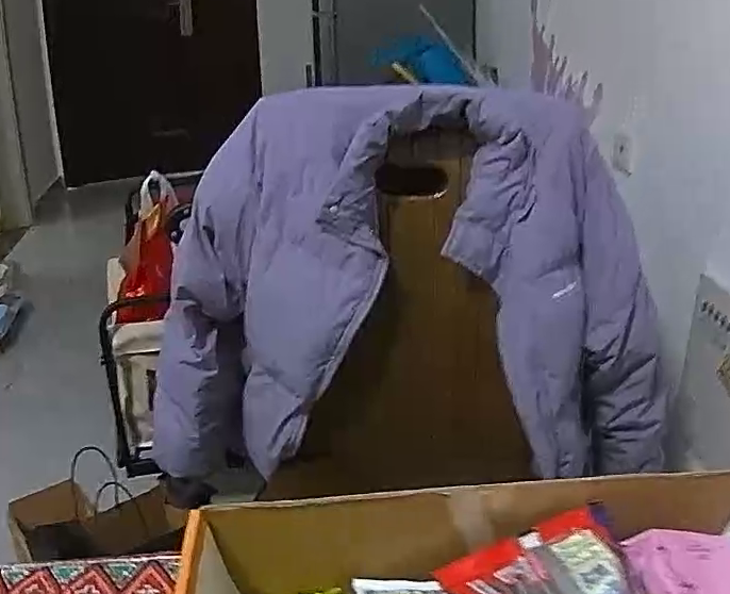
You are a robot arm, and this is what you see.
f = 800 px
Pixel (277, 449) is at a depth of 1.090 m.
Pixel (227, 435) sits 1.194 m from the camera.
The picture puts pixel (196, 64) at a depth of 4.329 m.
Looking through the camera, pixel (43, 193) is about 4.159 m away.
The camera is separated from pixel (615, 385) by 1.103 m.
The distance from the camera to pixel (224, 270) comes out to 1.067 m.
